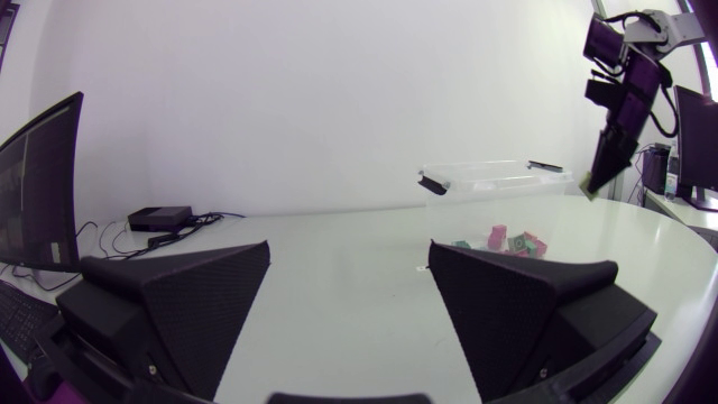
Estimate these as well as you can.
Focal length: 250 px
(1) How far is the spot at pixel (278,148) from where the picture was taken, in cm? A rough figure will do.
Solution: I'd say 77 cm.
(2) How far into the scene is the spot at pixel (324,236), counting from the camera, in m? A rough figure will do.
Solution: 0.63 m, roughly.
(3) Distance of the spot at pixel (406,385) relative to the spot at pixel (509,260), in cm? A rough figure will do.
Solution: That's roughly 24 cm.
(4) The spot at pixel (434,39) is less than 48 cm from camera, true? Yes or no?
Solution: no
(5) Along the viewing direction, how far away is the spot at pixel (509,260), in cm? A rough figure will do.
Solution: Depth: 6 cm.
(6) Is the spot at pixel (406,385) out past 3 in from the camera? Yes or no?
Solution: yes
